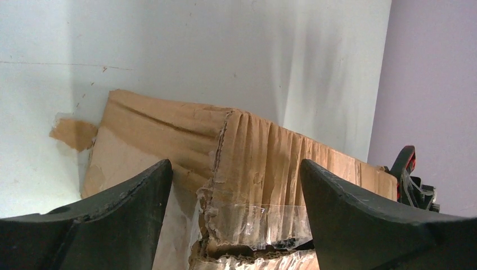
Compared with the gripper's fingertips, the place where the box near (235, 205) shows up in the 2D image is lower.
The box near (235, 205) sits 3.1 centimetres from the gripper's fingertips.
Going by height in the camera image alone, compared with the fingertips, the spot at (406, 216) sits lower.
